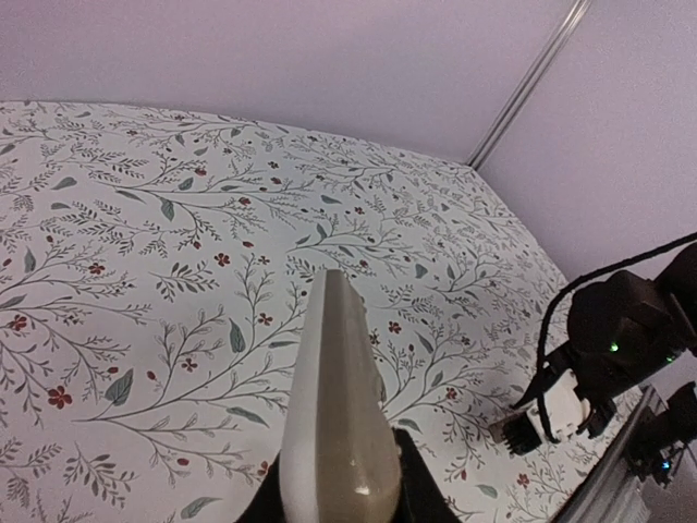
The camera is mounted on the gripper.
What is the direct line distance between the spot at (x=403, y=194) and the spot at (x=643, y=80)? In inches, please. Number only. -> 24.8
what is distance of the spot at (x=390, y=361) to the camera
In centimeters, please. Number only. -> 36.7
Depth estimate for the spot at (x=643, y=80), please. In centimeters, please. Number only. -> 57.8
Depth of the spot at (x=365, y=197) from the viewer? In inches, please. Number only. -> 22.5
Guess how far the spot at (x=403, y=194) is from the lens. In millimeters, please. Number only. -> 640
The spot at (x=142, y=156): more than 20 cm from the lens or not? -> yep
